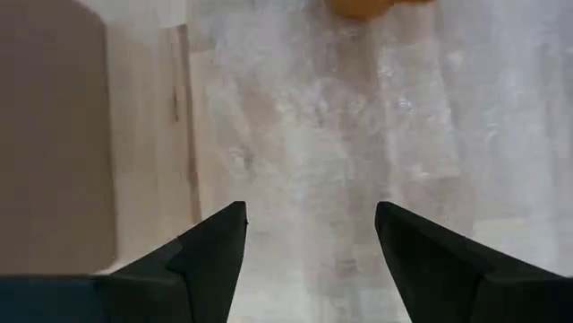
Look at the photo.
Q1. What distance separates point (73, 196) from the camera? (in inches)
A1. 10 in.

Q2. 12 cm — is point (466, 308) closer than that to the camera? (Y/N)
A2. Y.

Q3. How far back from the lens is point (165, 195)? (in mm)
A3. I'd estimate 278 mm.

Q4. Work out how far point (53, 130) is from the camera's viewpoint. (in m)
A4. 0.23 m or so.

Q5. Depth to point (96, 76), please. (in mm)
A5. Depth: 286 mm.

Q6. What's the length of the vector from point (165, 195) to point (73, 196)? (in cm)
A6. I'd say 7 cm.

